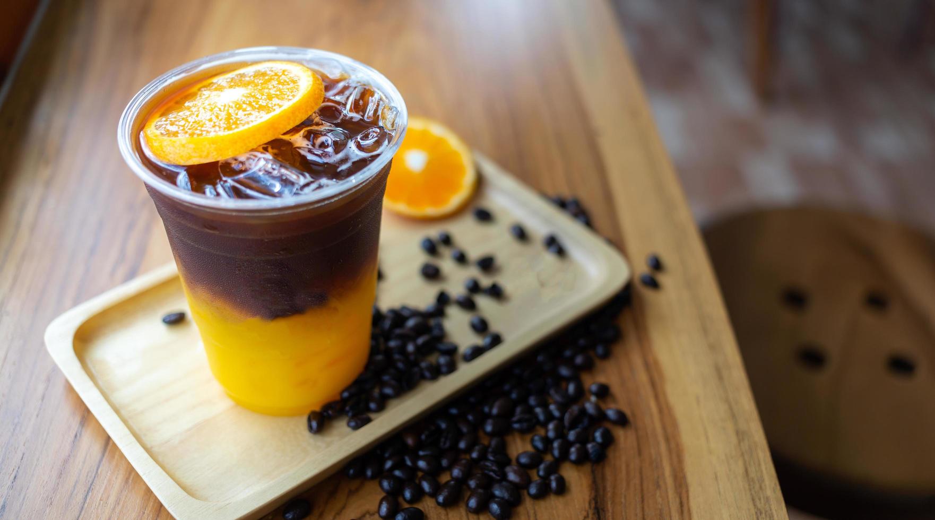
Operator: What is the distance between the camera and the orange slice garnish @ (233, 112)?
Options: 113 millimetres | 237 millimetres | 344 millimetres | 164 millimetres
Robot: 344 millimetres
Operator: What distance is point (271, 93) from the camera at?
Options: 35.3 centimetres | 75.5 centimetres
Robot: 35.3 centimetres
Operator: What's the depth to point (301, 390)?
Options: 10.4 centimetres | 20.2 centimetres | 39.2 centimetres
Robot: 39.2 centimetres
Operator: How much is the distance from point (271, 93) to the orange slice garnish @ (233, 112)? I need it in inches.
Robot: 0.6 inches
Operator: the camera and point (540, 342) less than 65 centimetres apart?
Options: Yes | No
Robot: Yes
